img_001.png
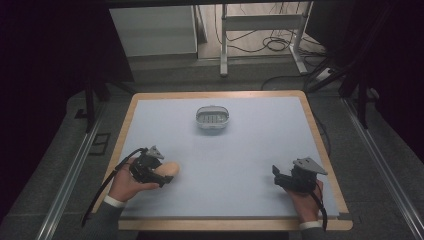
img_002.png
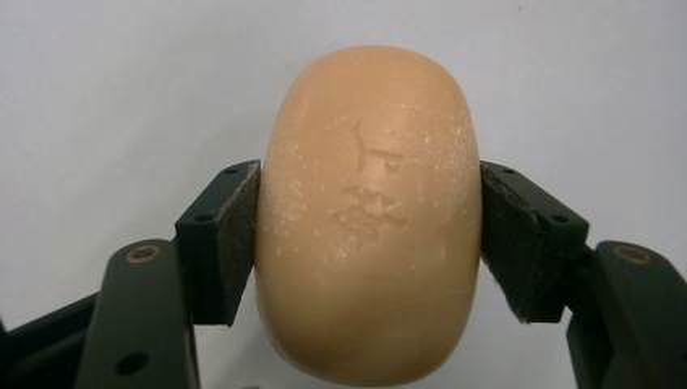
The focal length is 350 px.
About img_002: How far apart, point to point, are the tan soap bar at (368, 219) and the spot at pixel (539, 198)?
40 millimetres

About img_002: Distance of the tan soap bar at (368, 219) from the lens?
74 millimetres

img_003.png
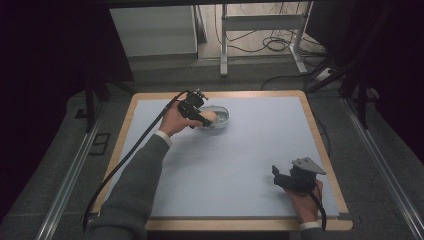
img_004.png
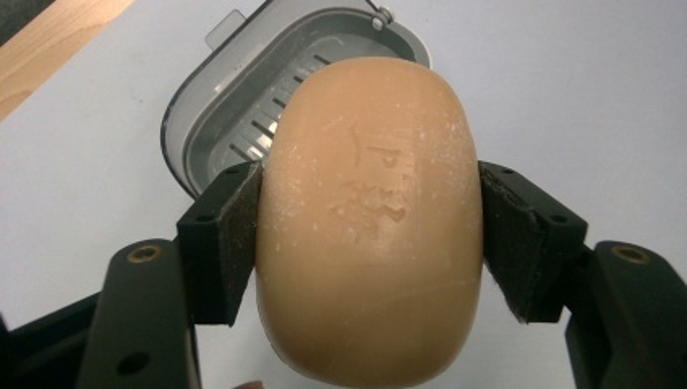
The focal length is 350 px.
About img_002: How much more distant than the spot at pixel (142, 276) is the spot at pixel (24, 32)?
90 millimetres

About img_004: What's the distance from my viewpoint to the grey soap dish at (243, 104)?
180 millimetres

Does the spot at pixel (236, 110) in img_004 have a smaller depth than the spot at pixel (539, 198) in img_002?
no

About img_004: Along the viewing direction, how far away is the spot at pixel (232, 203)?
78 millimetres

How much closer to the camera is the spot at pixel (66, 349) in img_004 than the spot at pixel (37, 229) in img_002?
76 millimetres

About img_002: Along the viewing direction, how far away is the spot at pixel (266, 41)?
159 millimetres

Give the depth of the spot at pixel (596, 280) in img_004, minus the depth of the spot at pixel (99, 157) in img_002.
-81 millimetres

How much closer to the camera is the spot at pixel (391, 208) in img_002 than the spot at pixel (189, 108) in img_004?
80 millimetres

